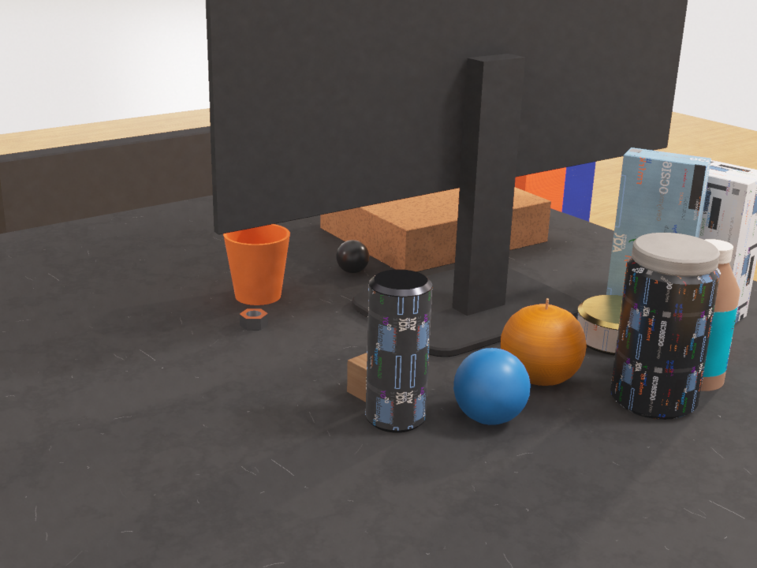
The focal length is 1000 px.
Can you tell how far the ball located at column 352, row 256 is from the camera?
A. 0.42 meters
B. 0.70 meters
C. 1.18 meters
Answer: C
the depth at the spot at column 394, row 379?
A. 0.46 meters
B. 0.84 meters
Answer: B
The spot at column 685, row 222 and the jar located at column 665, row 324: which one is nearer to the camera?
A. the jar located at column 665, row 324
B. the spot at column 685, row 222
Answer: A
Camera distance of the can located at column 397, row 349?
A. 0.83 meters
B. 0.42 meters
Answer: A
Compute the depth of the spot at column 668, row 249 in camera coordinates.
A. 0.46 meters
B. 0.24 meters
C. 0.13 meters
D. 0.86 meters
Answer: D
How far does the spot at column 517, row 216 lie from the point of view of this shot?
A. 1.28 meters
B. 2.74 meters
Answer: A
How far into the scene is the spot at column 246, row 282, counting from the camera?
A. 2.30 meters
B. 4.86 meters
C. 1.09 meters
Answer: C
